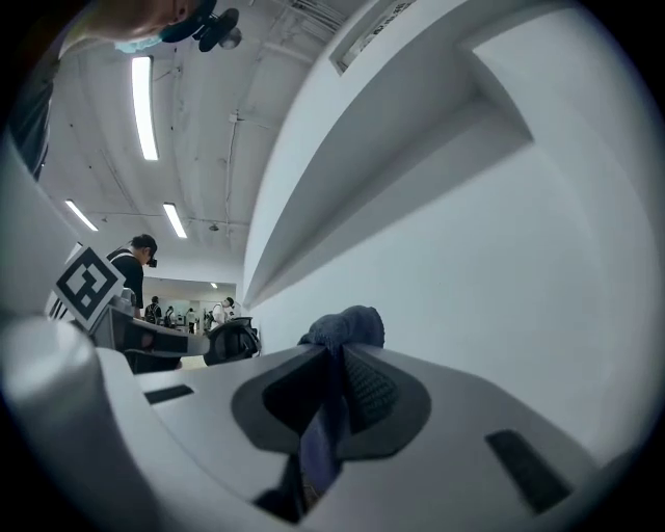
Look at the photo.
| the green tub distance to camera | not in this picture |
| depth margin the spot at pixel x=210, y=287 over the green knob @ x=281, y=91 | can't see any green knob |
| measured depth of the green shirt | not in view |
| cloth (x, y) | x=342, y=328 |
